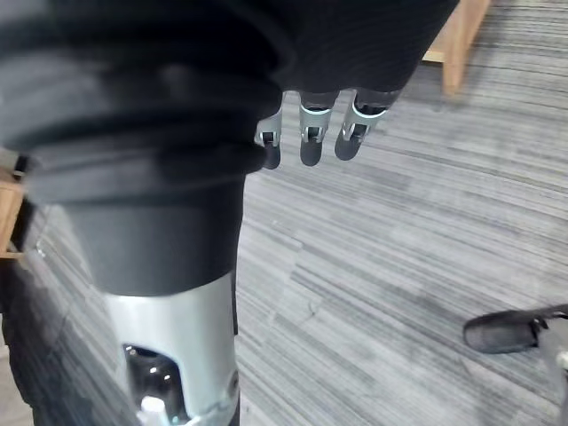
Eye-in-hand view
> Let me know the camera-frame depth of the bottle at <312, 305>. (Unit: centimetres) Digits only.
Bottle not found
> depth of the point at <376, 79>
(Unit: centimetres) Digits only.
8
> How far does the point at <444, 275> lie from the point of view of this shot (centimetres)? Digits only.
56
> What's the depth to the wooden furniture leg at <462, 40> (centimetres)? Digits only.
47
